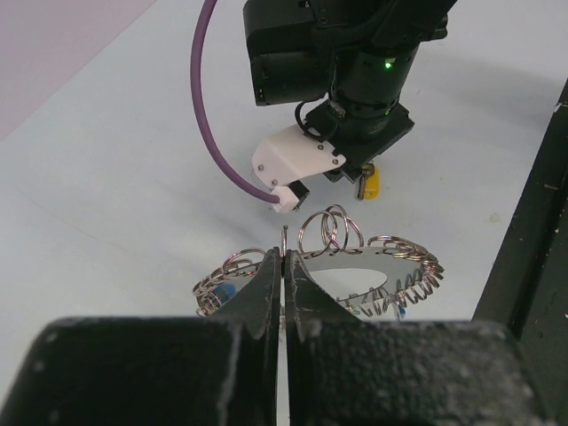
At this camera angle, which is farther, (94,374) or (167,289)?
(167,289)

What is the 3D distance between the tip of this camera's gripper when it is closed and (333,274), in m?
0.241

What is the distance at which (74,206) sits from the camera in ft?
1.530

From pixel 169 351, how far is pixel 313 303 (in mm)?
59

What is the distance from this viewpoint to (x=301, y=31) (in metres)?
0.223

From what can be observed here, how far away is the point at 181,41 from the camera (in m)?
0.602

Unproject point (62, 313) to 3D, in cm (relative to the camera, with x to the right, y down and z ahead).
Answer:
(-25.9, 11.3, 39.6)

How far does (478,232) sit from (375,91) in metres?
0.219

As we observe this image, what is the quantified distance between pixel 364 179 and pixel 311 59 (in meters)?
0.202

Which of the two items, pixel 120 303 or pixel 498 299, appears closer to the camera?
pixel 498 299

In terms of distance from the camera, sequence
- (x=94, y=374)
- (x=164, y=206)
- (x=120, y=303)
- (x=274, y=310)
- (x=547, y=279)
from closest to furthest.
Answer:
(x=94, y=374) → (x=274, y=310) → (x=547, y=279) → (x=120, y=303) → (x=164, y=206)

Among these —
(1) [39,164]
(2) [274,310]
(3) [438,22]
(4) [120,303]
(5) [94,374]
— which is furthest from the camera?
(1) [39,164]

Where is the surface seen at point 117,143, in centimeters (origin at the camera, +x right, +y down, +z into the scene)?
(-25.1, -10.7, 51.0)

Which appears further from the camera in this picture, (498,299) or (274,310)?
(498,299)

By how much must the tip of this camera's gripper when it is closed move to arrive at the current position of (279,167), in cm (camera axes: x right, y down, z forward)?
(-0.5, -6.1, 16.2)

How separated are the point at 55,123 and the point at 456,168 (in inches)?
23.35

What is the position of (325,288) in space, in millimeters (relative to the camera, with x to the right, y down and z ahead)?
(41, 79, 374)

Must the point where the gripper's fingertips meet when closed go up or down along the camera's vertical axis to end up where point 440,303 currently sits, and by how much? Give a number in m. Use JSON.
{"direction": "down", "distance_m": 0.072}

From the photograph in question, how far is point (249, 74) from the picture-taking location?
544 mm

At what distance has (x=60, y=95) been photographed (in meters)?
0.572

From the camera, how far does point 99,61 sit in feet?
1.972

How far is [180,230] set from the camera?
0.430m

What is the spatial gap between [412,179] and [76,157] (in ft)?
1.548

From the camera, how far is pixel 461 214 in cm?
39.4

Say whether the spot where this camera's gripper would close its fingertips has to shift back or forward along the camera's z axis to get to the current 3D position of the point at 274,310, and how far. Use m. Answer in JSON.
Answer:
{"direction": "back", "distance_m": 0.062}

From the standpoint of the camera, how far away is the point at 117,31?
62.4 centimetres

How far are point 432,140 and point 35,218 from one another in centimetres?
53.6
